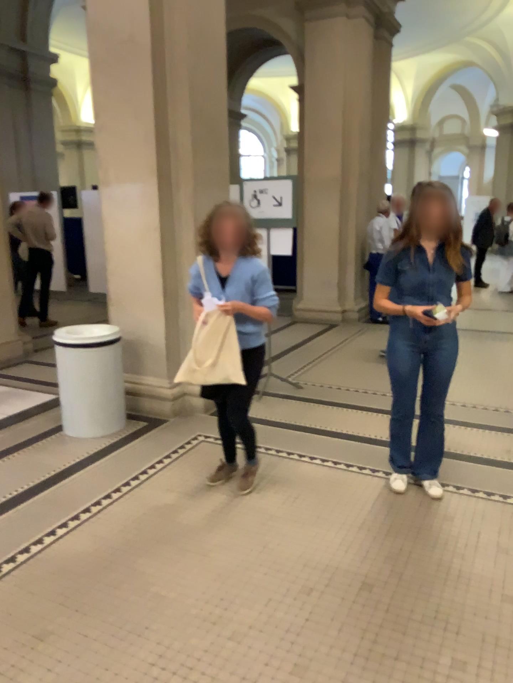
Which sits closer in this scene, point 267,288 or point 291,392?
point 267,288

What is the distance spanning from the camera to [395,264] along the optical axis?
9.59ft

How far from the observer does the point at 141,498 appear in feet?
10.1

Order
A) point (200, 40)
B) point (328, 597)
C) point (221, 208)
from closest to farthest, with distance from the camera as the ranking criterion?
1. point (328, 597)
2. point (221, 208)
3. point (200, 40)

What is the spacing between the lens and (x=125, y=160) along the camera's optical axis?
4078 mm

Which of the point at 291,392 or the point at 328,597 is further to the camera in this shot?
the point at 291,392

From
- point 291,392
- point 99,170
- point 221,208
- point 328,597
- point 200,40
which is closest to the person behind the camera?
point 328,597

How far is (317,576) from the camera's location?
240 cm

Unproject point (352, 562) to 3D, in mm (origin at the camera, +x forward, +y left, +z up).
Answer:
(2492, -421, -990)

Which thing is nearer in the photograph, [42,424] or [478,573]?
[478,573]

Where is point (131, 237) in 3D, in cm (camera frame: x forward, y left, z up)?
(420, 94, 76)

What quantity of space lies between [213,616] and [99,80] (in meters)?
3.62

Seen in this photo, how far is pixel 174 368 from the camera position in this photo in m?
4.24

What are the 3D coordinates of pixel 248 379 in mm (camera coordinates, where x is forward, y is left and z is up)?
(2994, 48, -210)

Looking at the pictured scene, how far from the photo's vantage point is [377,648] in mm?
2002

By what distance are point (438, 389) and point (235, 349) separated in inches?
44.2

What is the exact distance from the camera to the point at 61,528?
9.14 ft

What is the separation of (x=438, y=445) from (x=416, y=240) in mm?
1158

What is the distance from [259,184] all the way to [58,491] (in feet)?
9.26

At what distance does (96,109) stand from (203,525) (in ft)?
10.1

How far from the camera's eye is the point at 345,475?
11.0ft

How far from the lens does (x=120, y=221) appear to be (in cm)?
422

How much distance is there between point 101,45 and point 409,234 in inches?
104
